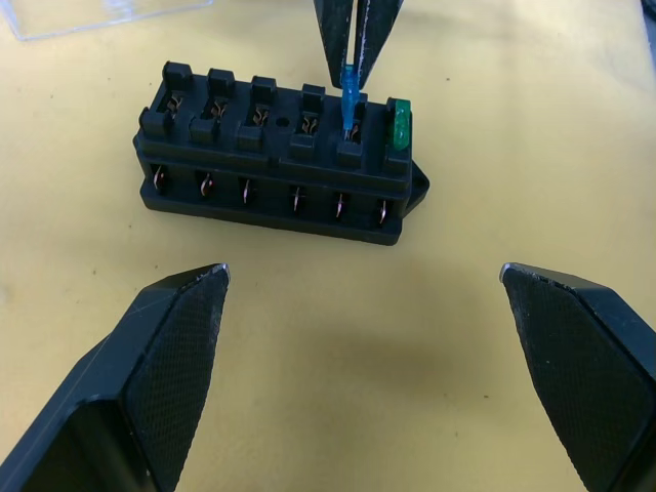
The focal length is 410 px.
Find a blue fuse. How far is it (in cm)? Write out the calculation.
Position in the image: (350, 76)
Endpoints: (350, 65), (350, 130)
Size in pixels = 130 - 65 = 65 px
Physical size: about 2.0 cm
Distance from the camera = focal length * physical size / size in pixels = 410 * 2.0 / 65 = 12.6 cm
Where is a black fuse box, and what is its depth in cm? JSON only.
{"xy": [258, 153], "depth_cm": 12.6}
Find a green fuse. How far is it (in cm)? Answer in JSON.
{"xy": [402, 115], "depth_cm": 12.9}
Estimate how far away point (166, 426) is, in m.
0.067
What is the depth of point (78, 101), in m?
0.164
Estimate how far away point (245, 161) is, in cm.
12.6
